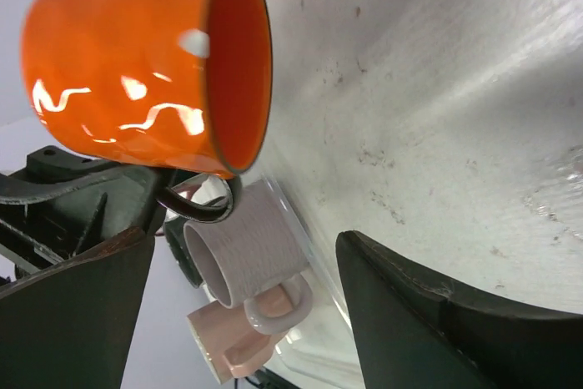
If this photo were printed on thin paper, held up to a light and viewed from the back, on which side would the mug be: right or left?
right

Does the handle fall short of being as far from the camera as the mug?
no

